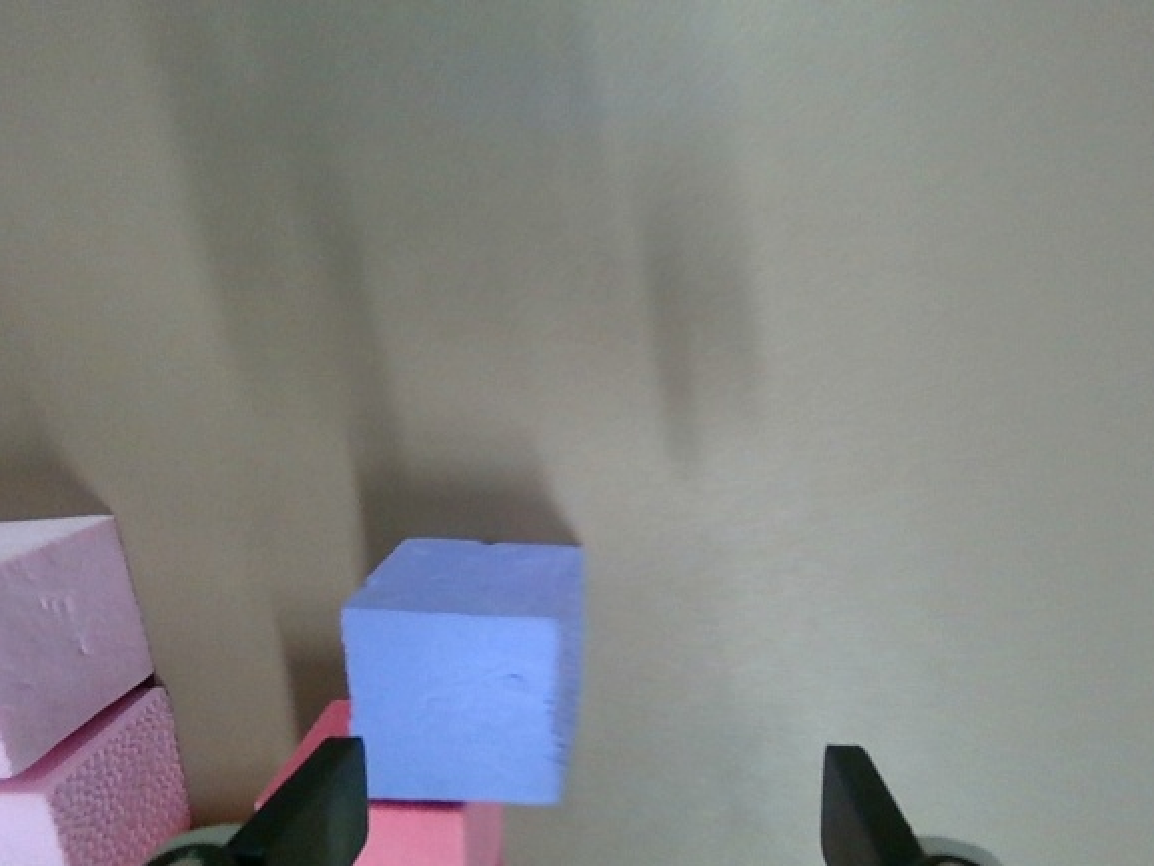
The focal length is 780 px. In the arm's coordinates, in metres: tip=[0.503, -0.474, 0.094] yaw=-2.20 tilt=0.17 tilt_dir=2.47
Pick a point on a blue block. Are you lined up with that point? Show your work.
Blue block: pixel (463, 630)
Going straight down, the gripper lands at: (616, 593)
Offset right in the picture ≈ -0.033 m
Offset up in the picture ≈ 0.022 m (measured parallel to the ground, though from here the point appears below the landing spot)
Picture right, in the arm's axes = (cos(yaw), sin(yaw)) = (cos(-2.20), sin(-2.20)) = (-0.589, -0.808)
Picture up, in the arm's axes = (-sin(yaw), cos(yaw)) = (0.808, -0.589)
Move = offset right * picture right + offset up * picture up = -0.033 * (-0.589, -0.808) + 0.022 * (0.808, -0.589) = (0.037, 0.014) m
Goal = tip + move = (0.503, -0.474) + (0.037, 0.014) = (0.540, -0.460) m
Distance to move = sqrt(0.037^2 + 0.014^2) = 0.040 m
Lined up (within 0.02 m)? 0.040 >= 0.02, so no
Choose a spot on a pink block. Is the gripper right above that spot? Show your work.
Pink block: pixel (71, 636)
Going straight down, the gripper lands at: (616, 593)
Offset right in the picture ≈ -0.170 m
Offset up in the picture ≈ 0.000 m
Picture right, in the arm's axes = (cos(yaw), sin(yaw)) = (cos(-2.20), sin(-2.20)) = (-0.589, -0.808)
Picture up, in the arm's axes = (-sin(yaw), cos(yaw)) = (0.808, -0.589)
Move = offset right * picture right + offset up * picture up = -0.170 * (-0.589, -0.808) + 0.000 * (0.808, -0.589) = (0.100, 0.137) m
Goal = tip + move = (0.503, -0.474) + (0.100, 0.137) = (0.603, -0.337) m
Distance to move = sqrt(0.100^2 + 0.137^2) = 0.170 m
Lined up (within 0.02 m)? 0.170 >= 0.02, so no
